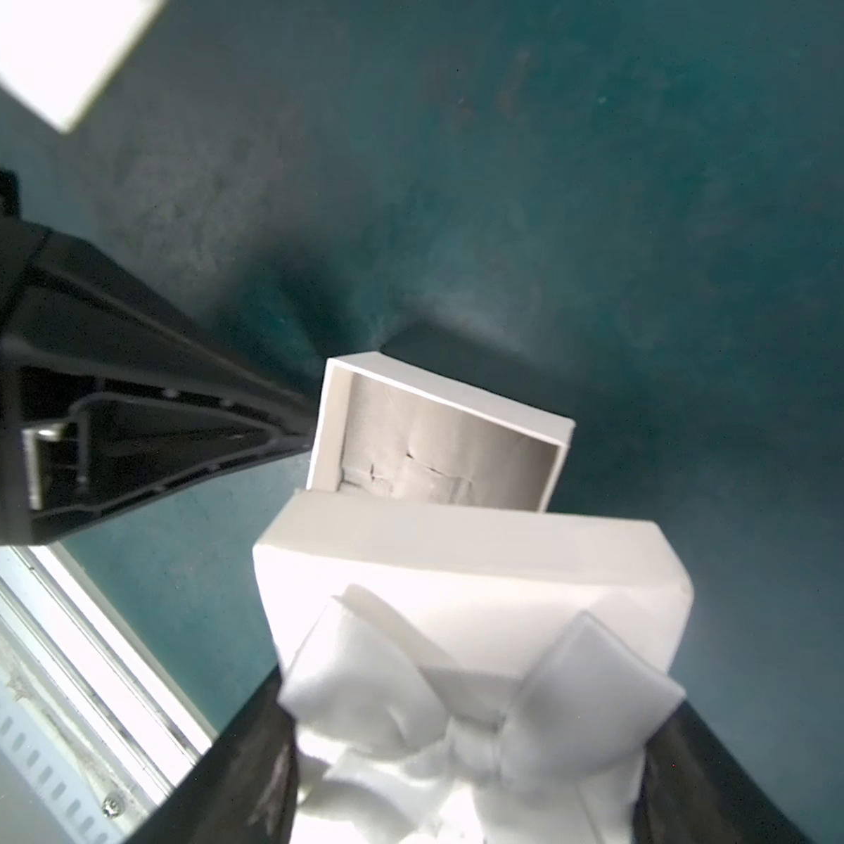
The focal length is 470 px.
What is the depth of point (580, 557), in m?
0.07
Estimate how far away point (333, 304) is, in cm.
16.9
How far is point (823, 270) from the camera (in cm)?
12.8
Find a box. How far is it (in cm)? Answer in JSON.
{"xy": [418, 437], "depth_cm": 15.8}
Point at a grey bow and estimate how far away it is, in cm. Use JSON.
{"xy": [549, 760], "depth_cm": 7.1}
